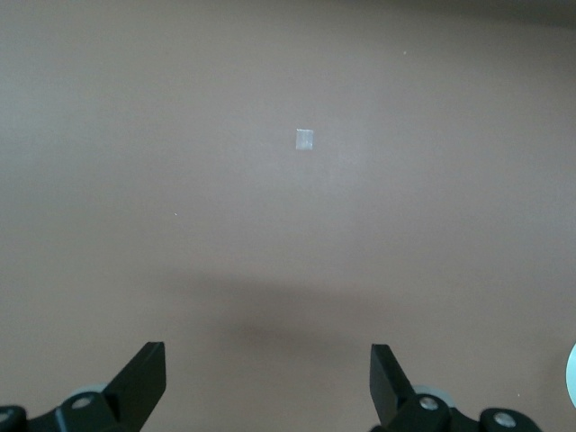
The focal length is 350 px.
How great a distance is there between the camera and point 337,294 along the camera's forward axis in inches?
20.63

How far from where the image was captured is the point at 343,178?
51.9 centimetres

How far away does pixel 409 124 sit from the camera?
1.683 ft

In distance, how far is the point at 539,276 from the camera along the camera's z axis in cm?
51.4

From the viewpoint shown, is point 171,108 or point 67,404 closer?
point 67,404

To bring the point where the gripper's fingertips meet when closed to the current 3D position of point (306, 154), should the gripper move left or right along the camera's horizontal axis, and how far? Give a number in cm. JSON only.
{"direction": "right", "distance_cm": 3.4}

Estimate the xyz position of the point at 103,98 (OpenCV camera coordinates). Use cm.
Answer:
(-28.4, -18.5, 52.6)

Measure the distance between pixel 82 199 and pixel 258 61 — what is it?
34.1 cm

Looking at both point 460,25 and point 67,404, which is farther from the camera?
point 460,25

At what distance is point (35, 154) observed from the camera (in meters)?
0.533

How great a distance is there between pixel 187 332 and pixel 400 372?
0.469 m

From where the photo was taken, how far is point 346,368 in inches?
20.74

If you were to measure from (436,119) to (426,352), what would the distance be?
1.143 feet

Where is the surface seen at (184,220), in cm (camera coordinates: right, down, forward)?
(-16.2, 0.0, 52.8)

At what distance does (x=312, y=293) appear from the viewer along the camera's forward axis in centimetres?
52.5

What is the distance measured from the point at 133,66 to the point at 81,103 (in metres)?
0.099

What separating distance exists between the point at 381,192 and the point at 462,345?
261 mm

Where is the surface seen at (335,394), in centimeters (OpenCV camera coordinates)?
(6.8, 26.6, 52.8)

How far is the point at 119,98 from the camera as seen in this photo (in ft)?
1.725

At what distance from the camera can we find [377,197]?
1.699 feet

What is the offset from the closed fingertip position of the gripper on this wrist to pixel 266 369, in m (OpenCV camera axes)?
(-0.026, 0.166, 0.366)

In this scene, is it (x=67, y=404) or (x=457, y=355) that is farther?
(x=457, y=355)

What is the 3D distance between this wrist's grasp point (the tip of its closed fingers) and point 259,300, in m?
0.370

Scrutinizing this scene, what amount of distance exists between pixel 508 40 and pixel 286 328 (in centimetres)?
53.7

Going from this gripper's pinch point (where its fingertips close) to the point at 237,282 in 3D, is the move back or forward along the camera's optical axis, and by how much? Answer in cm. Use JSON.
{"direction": "forward", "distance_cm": 36.4}
